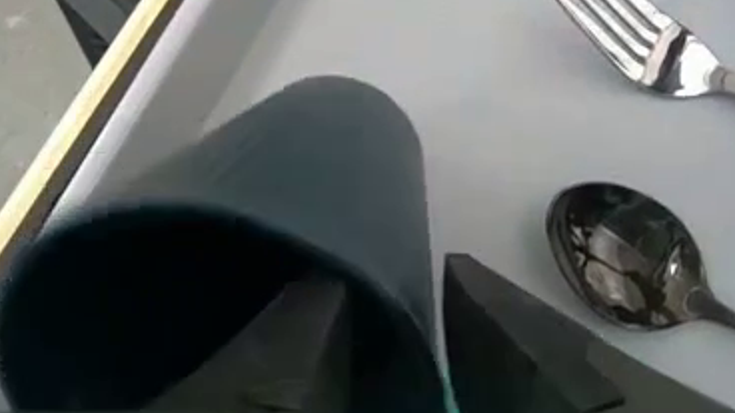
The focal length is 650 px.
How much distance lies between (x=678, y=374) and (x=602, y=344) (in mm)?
149

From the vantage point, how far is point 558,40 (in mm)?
227

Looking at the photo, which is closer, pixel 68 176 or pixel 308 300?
pixel 308 300

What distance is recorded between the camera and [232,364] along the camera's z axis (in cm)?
6.8

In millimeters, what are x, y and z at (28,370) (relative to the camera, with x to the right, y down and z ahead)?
(-65, 32, 123)

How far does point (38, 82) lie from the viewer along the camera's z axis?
1190mm

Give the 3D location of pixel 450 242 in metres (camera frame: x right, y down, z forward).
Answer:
(0.027, 0.012, 0.216)

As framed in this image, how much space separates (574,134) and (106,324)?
15.7 cm

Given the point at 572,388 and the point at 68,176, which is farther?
the point at 68,176

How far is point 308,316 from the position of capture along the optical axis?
8.0cm

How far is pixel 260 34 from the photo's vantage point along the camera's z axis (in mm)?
232

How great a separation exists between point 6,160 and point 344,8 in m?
1.143

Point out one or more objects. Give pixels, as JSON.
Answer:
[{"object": "dark cup", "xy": [232, 242]}]

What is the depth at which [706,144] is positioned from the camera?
21.5 centimetres

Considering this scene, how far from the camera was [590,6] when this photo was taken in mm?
220

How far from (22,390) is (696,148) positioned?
0.204 m

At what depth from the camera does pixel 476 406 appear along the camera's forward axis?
8.4 centimetres

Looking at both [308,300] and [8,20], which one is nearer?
[308,300]
